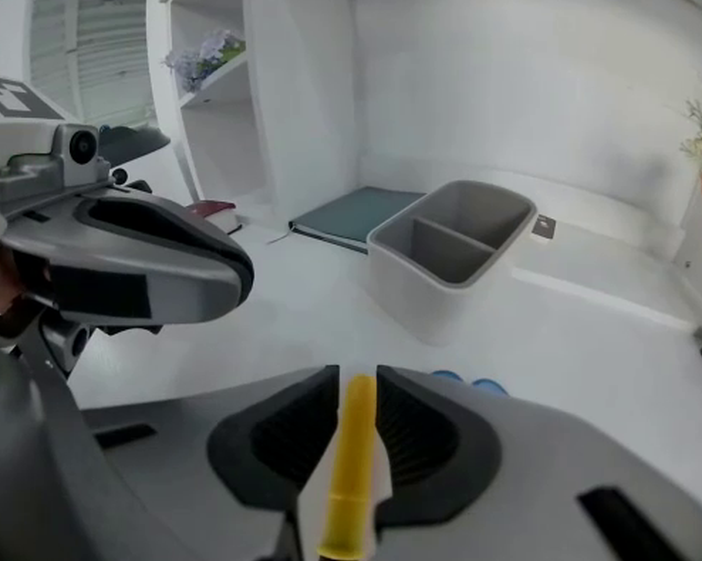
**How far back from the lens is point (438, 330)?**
Roughly 13.8 cm from the viewpoint.

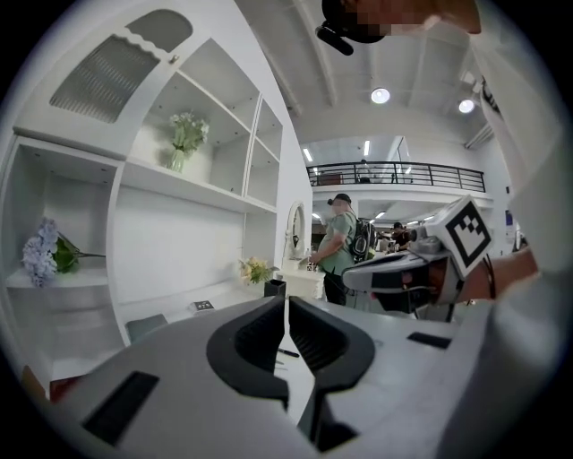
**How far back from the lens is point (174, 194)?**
Roughly 44.4 cm from the viewpoint.

